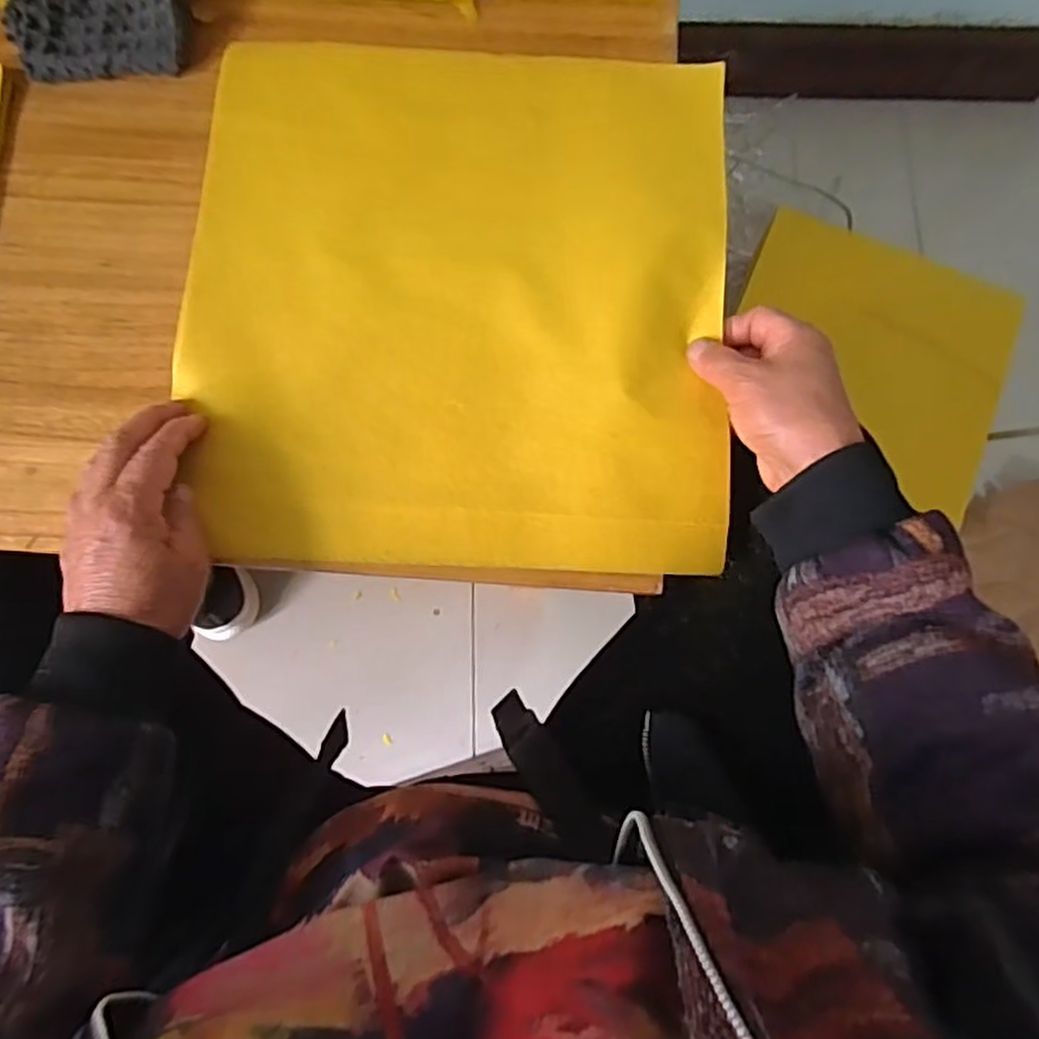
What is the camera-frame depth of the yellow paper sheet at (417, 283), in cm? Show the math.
Opposite edges: (180, 314), (721, 314)
Physical size parallel to the image plane ≈ 31.8 cm
Size in pixels = 721 - 180 = 541 px
Focal length ≈ 720 px
Distance from the camera = focal length * physical size / size in pixels = 720 * 31.8 / 541 = 42.3 cm
